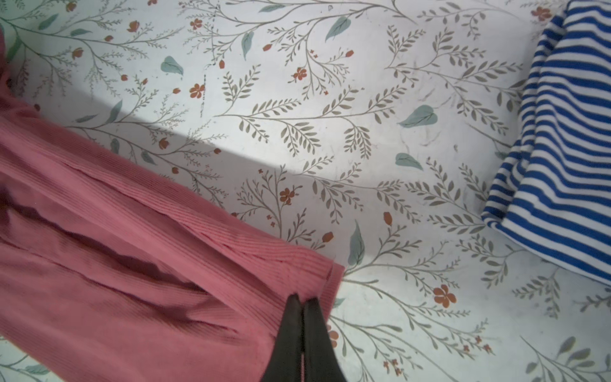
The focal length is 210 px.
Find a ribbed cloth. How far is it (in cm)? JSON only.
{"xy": [548, 206], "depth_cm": 13.1}
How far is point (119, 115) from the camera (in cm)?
22.7
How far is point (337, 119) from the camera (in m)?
0.195
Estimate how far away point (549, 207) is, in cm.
13.1
